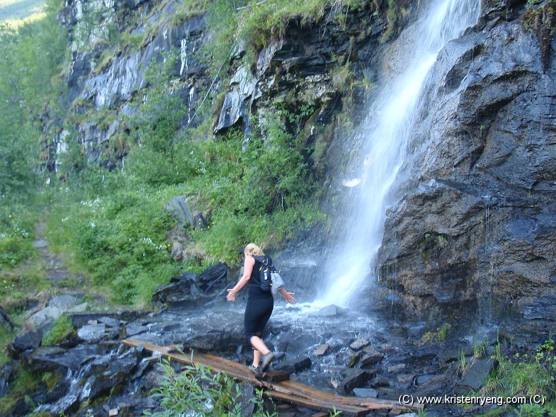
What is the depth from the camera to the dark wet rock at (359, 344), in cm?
676.6
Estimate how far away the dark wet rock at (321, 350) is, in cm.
673.8
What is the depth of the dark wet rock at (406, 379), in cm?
581.6
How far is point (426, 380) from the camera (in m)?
5.777
